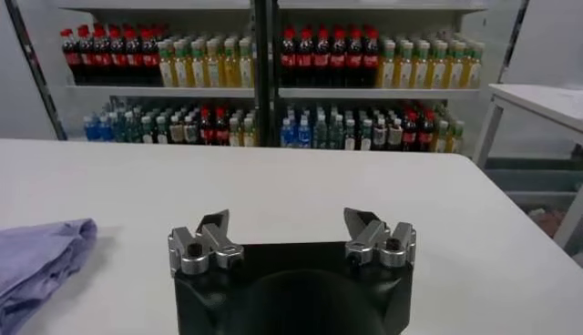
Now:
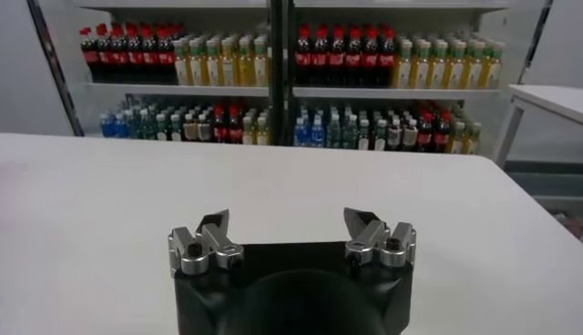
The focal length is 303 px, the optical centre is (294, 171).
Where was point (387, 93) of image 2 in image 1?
[372, 93]
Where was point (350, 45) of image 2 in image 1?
[334, 46]
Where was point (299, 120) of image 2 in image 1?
[285, 121]
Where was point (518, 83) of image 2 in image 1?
[498, 82]
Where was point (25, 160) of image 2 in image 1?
[2, 166]
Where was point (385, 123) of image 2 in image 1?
[371, 122]
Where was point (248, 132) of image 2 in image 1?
[234, 133]
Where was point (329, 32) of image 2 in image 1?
[314, 33]
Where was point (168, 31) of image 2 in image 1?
[152, 32]
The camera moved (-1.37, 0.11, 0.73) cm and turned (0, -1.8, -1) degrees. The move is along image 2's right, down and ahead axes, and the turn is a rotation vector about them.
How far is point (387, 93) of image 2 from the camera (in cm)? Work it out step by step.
In image 1: (372, 93)
Lens distortion: small
With the camera's turn undone = (372, 93) rotated by (0, 1.8, 1) degrees = (384, 94)
Parallax in x = 384 − 387 = -3 px, too small to triangulate
Depth ≈ 129.6 cm
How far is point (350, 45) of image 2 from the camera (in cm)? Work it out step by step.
In image 1: (334, 46)
Lens distortion: small
With the camera's turn undone = (334, 46) rotated by (0, 1.8, 1) degrees = (346, 46)
Parallax in x = 346 − 350 = -4 px, too small to triangulate
Depth ≈ 126.8 cm
